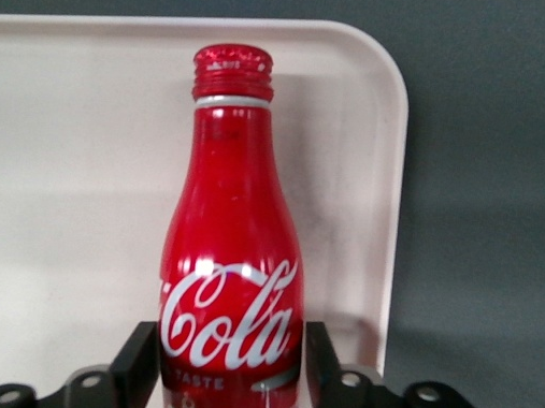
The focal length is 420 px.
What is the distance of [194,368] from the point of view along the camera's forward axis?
0.428 ft

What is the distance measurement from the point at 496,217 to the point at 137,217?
0.501 ft

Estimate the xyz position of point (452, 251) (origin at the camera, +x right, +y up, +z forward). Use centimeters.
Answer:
(7.4, -2.0, 17.4)

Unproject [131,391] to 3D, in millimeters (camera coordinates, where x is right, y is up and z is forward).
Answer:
(-40, -54, 116)

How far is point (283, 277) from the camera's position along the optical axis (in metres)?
0.135

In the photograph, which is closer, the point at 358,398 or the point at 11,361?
the point at 358,398

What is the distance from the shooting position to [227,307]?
12.8 cm

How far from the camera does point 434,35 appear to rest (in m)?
0.171

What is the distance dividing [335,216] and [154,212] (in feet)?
0.262

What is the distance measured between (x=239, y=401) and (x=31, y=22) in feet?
0.595

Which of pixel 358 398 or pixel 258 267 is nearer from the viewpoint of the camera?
pixel 358 398

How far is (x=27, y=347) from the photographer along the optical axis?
193 mm

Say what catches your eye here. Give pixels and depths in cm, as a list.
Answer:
- tray (42,155): 18.7 cm
- bottle (231,252): 13.0 cm

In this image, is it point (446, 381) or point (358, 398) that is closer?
point (358, 398)

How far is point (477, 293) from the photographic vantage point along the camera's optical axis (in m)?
0.174

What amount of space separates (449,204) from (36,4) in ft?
0.672

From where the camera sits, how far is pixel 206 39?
0.583 feet

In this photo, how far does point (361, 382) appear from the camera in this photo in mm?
104
